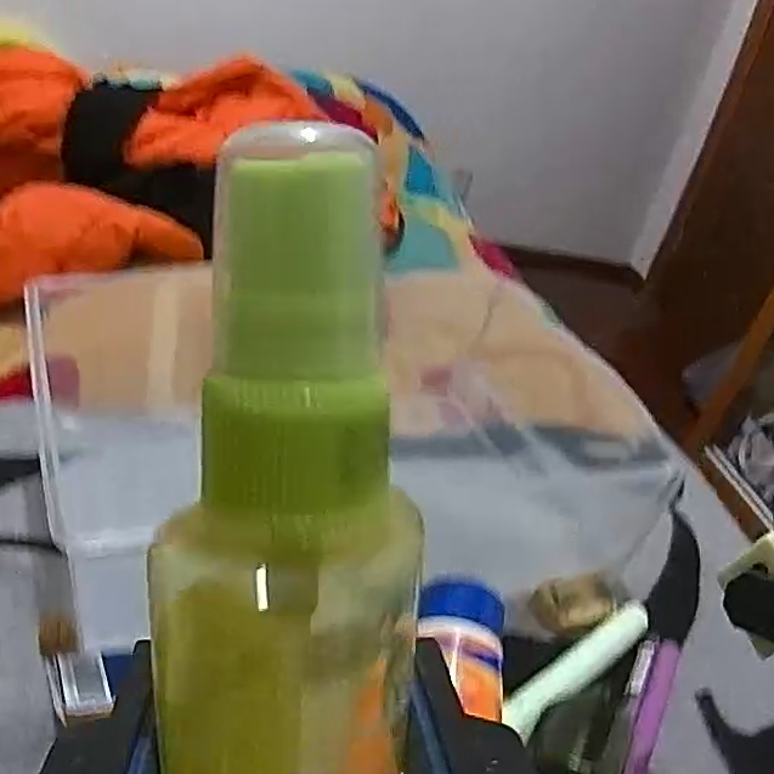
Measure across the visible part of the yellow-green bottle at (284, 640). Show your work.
Real span ≈ 3.1 cm
Endpoints: (153, 627), (409, 653)
Span in pixels = sqrt((409 - 153)^2 + (653 - 627)^2) = 257 px
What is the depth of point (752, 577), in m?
0.193
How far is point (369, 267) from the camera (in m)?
0.084
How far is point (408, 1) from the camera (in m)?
1.642
